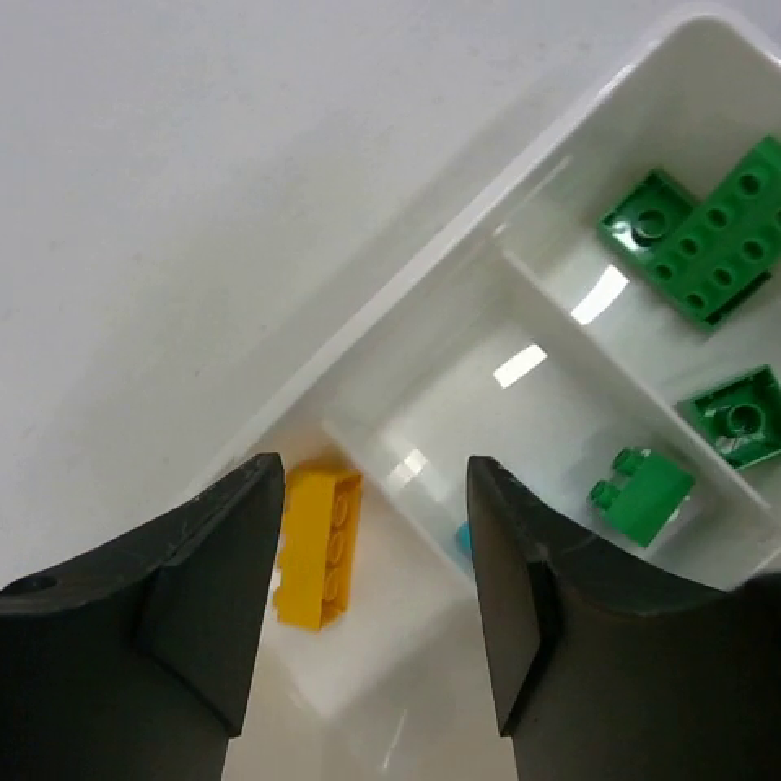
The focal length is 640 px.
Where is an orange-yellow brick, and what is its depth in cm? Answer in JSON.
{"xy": [322, 503], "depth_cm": 25.7}
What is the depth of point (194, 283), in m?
0.317
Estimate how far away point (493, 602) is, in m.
0.116
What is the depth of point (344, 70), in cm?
30.9
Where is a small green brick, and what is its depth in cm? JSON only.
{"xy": [746, 415], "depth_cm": 24.3}
